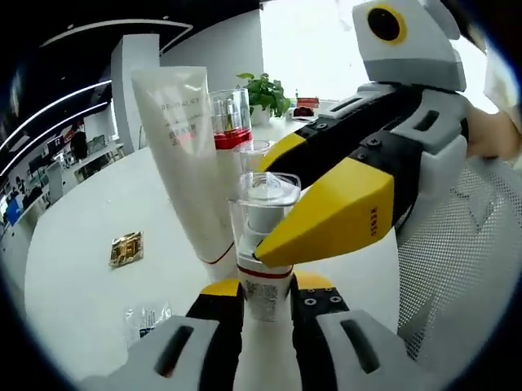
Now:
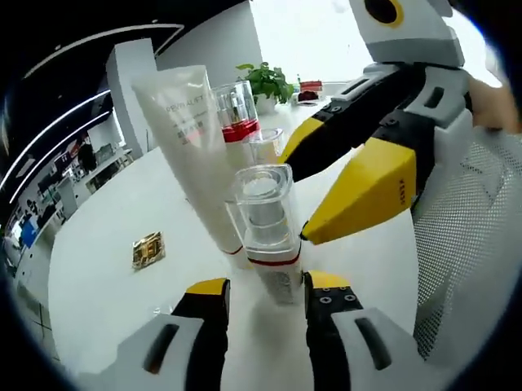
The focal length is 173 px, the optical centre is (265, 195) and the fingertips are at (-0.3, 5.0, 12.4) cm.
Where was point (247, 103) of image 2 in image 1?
[242, 113]
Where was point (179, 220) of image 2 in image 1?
[161, 222]
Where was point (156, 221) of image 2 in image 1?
[138, 221]
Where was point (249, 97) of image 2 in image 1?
[246, 106]
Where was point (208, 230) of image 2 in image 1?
[189, 237]
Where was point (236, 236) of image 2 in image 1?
[218, 246]
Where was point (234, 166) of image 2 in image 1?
[222, 174]
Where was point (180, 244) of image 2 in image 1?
[160, 247]
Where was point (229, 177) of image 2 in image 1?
[216, 185]
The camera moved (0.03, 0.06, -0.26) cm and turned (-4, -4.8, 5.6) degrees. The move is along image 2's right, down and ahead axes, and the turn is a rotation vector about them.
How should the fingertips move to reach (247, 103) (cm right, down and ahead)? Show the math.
Match in image 1: (242, 113)
Lens distortion: small
With the camera's turn undone = (242, 113) rotated by (4, 4.8, -5.6) degrees = (247, 101)
Shift in y = 101 - 103 = -2 px, too small to triangulate
Depth by eye ≈ 13.6 cm
Right of the camera ≈ -1.5 cm
Down from the camera ≈ -8.0 cm
Offset = (right, down, depth) - fingertips = (-1.5, -8.0, 13.6) - (-0.3, 5.0, 12.4) = (-1.2, -13.0, 1.2) cm
Between the fingers? no
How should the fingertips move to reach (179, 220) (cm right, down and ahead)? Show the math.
Match in image 1: (161, 222)
Lens distortion: too large to triangulate
Depth by eye ≈ 25.9 cm
Right of the camera ≈ -14.2 cm
Down from the camera ≈ 4.1 cm
Offset = (right, down, depth) - fingertips = (-14.2, 4.1, 25.9) - (-0.3, 5.0, 12.4) = (-13.9, -0.9, 13.5) cm
Between the fingers? no
